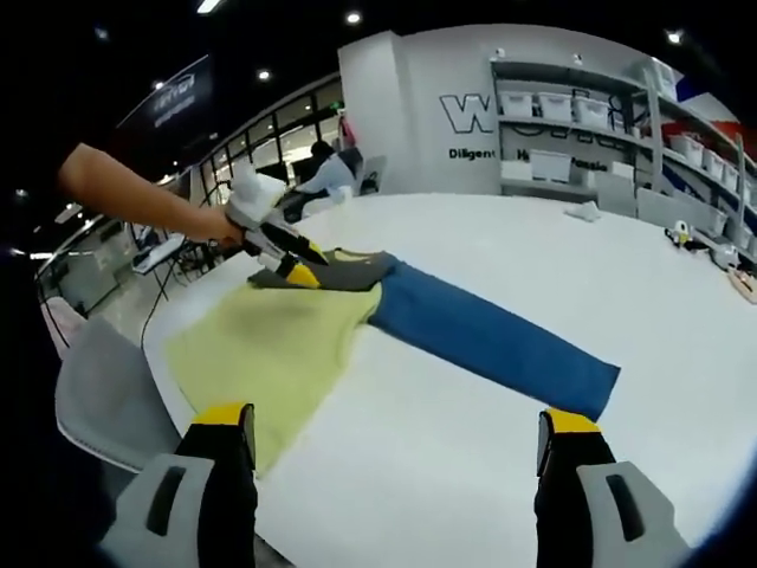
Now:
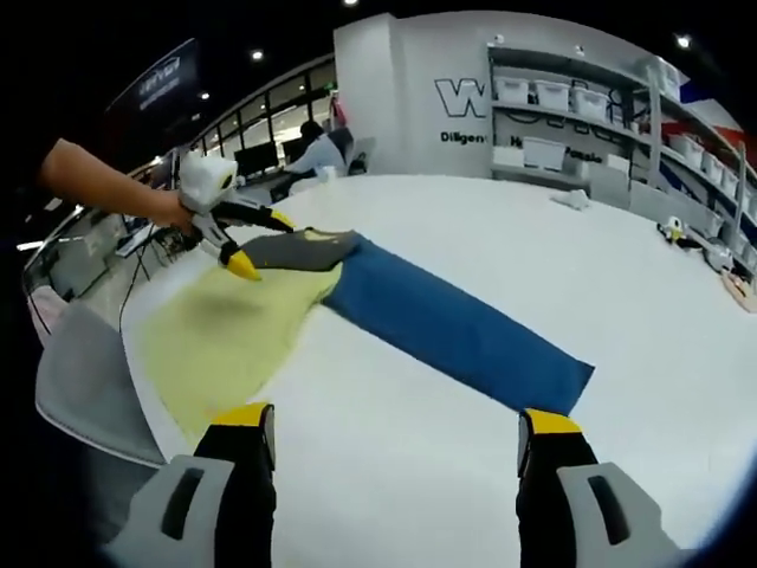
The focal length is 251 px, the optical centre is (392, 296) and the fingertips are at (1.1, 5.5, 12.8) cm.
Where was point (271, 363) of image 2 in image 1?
[323, 381]
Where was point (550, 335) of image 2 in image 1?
[577, 341]
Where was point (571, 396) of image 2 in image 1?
[602, 398]
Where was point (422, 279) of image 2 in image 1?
[460, 297]
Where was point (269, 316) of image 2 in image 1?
[314, 334]
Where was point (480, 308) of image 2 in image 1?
[515, 321]
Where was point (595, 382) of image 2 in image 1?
[622, 383]
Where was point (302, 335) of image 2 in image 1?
[352, 354]
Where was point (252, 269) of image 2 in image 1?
[315, 281]
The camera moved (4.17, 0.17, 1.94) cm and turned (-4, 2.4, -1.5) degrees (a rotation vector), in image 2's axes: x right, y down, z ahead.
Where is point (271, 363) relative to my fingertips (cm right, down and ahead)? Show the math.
In image 1: (323, 381)
Lens distortion: too large to triangulate
Depth ~ 23.5 cm
Right of the camera ~ -12.7 cm
Down from the camera ~ 7.1 cm
From the fingertips = (right, down, depth) - fingertips = (-12.7, 7.1, 23.5) - (1.1, 5.5, 12.8) = (-13.8, 1.6, 10.7) cm
Is that point where the fingertips would close? no
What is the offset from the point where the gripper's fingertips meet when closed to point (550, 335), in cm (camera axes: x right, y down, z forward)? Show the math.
In image 1: (577, 341)
Lens distortion: too large to triangulate
Depth ~ 23.0 cm
Right of the camera ~ 17.1 cm
Down from the camera ~ 4.2 cm
From the fingertips = (right, down, depth) - fingertips = (17.1, 4.2, 23.0) - (1.1, 5.5, 12.8) = (16.0, -1.3, 10.2) cm
Is that point where the fingertips would close? no
